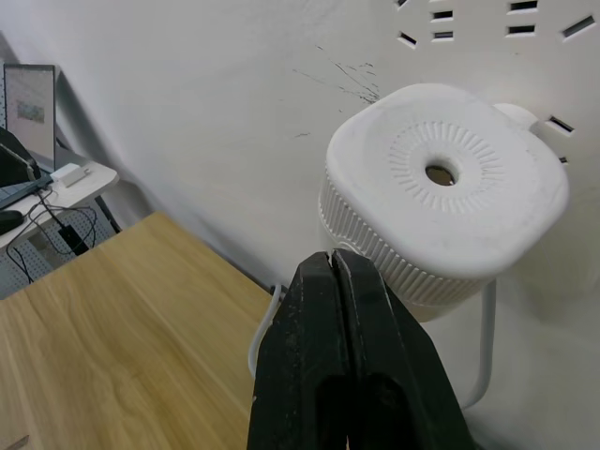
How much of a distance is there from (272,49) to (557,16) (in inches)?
6.64

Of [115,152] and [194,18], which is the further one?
[115,152]

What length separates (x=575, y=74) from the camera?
0.356 ft

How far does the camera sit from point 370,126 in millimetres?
103

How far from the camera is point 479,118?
0.10m

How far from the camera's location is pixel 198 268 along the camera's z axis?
45.4 centimetres

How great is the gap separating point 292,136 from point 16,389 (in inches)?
14.49

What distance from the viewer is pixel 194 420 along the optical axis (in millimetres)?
294

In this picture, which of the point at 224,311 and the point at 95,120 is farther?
the point at 95,120

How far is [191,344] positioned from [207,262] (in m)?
0.12

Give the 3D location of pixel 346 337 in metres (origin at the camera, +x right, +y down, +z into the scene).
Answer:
(0.009, 0.021, 0.067)

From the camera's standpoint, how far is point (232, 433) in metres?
0.28

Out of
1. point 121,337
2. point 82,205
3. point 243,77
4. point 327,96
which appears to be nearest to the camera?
point 327,96

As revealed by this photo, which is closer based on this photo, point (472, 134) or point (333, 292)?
point (333, 292)

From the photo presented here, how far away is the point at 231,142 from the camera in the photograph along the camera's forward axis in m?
0.34

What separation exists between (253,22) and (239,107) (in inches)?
3.03

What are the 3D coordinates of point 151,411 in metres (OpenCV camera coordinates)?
(-0.125, 0.160, 0.307)

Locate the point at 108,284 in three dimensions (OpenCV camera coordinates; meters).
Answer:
(-0.241, 0.078, 0.459)

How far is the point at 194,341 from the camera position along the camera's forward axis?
36.0cm

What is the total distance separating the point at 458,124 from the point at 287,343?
0.08 metres

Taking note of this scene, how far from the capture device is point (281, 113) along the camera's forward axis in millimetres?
264

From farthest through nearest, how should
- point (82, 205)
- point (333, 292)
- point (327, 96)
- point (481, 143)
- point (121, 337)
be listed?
point (82, 205), point (121, 337), point (327, 96), point (481, 143), point (333, 292)

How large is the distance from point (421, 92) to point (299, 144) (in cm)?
16.3
